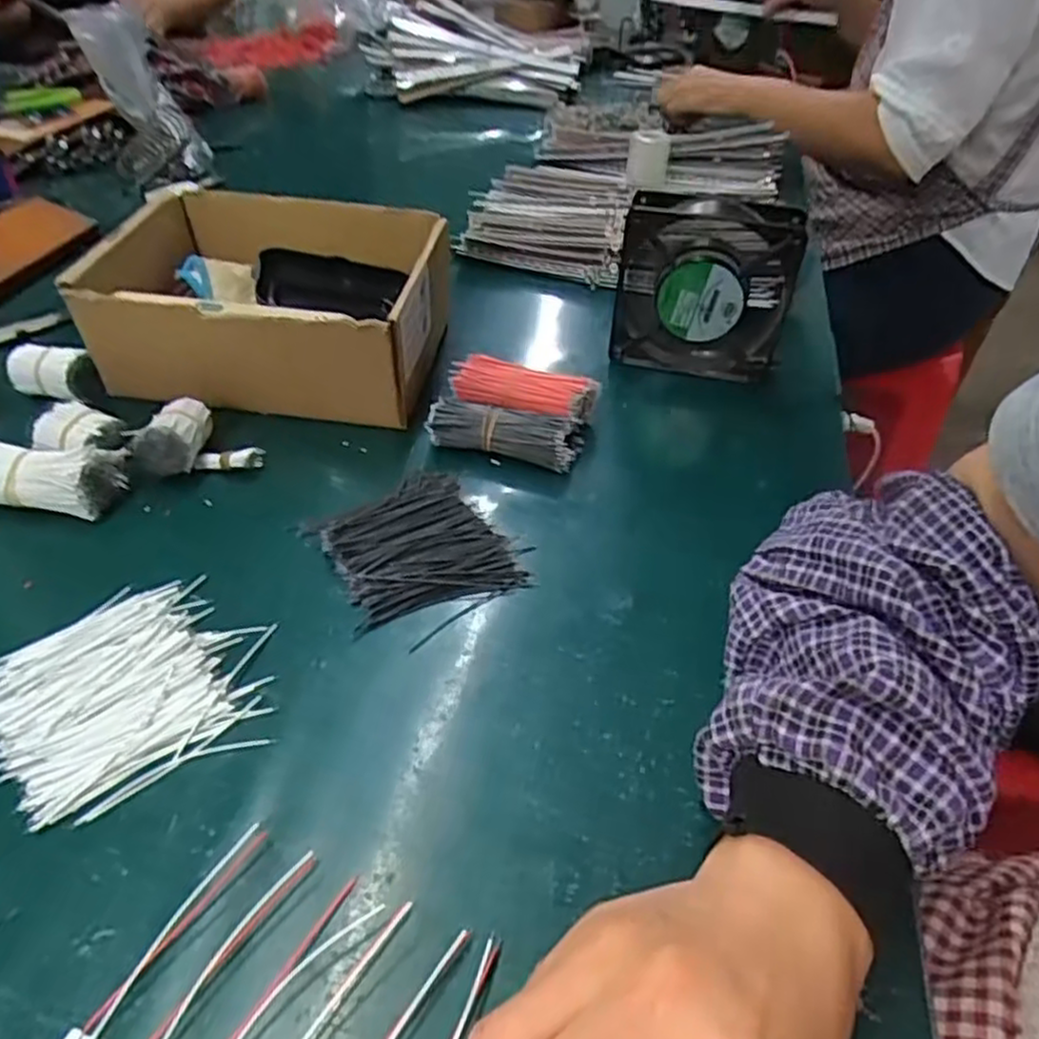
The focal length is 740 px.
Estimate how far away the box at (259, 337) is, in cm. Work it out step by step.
Opposite edges: (56, 281), (449, 323)
Physical size ≈ 28.9 cm
Size in the image = sqrt((449 - 56)^2 + (323 - 281)^2) = 395 px
Depth = focal length * physical size / size in the image = 740 * 28.9 / 395 = 54.1 cm
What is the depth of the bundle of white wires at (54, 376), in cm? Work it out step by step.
Opposite edges: (5, 368), (99, 377)
Physical size ≈ 6.6 cm
Size in the image = sqrt((99 - 5)^2 + (377 - 368)^2) = 94 px
Depth = focal length * physical size / size in the image = 740 * 6.6 / 94 = 52.0 cm
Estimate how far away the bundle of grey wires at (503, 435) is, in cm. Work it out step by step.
Opposite edges: (427, 418), (580, 449)
Physical size ≈ 10.3 cm
Size in the image = sqrt((580 - 427)^2 + (449 - 418)^2) = 156 px
Depth = focal length * physical size / size in the image = 740 * 10.3 / 156 = 48.9 cm
